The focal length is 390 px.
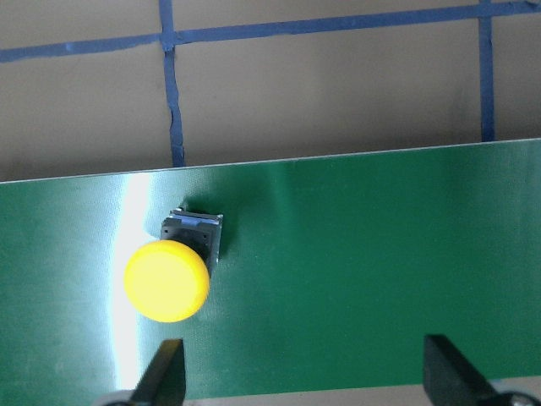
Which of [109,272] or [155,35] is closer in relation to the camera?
[109,272]

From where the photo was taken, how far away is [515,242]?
0.779 ft

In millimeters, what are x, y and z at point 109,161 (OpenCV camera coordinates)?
(-131, -31, 308)

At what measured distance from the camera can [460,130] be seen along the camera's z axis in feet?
0.984

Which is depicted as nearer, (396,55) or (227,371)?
(227,371)

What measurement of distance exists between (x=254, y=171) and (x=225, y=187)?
0.068ft

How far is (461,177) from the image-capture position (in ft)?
0.773

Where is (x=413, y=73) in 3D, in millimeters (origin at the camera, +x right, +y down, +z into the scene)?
(105, -97, 297)

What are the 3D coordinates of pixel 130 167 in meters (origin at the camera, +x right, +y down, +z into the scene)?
(-0.114, -0.026, 0.308)

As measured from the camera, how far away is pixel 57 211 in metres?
0.243

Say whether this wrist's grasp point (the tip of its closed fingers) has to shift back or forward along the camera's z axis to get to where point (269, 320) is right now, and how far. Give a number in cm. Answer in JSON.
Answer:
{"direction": "forward", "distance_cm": 8.6}

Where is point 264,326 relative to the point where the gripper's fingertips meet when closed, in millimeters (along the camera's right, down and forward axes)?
(-18, 19, 86)

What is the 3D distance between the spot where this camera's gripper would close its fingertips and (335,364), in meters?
0.100

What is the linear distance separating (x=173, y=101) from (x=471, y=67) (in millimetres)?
229

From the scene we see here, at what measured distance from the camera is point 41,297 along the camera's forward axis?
9.78 inches

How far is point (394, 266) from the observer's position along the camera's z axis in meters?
0.241

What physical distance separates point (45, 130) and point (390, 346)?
0.299 m

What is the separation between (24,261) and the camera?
0.247m

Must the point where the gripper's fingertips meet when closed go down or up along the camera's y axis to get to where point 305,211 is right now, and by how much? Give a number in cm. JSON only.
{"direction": "up", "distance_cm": 5.3}

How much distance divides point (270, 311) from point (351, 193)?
8.9 cm

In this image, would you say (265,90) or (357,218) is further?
(265,90)

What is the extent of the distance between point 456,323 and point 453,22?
21.8 cm

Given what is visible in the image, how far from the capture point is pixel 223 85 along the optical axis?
301 mm

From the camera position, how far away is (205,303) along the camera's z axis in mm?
246

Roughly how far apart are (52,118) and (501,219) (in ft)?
1.077
